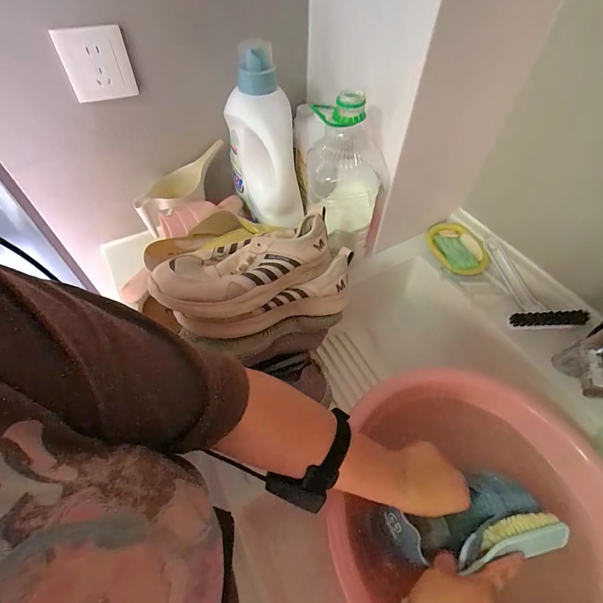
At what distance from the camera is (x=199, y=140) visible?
24.55 inches

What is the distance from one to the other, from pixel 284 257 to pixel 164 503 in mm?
312

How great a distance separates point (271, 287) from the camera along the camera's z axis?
0.45 meters

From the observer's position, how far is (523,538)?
1.321 ft

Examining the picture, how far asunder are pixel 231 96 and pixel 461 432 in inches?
25.25

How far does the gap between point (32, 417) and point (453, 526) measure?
0.50m

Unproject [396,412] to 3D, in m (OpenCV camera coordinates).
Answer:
(0.155, 0.180, 0.549)

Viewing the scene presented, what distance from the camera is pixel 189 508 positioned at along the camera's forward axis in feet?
0.75

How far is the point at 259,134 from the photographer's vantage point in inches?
21.86

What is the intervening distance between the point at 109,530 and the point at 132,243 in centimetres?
62.6

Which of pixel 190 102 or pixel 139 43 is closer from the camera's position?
pixel 139 43

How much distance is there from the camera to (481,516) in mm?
443

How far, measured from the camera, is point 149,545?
190 mm

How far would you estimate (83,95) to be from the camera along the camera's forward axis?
514mm

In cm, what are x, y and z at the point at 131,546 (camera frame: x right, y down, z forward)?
(-9.2, 13.3, 18.2)

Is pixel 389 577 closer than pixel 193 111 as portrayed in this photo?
Yes

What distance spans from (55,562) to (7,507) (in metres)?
0.04

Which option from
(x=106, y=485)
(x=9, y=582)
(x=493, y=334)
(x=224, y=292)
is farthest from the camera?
(x=493, y=334)

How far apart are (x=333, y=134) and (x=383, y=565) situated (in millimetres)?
582

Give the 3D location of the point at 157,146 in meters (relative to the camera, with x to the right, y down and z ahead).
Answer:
(-0.259, -0.279, 0.607)

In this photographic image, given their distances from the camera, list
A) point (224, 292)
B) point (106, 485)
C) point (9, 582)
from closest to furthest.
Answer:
point (9, 582)
point (106, 485)
point (224, 292)

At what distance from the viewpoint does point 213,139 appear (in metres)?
0.62

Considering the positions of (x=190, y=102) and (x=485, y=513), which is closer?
(x=485, y=513)
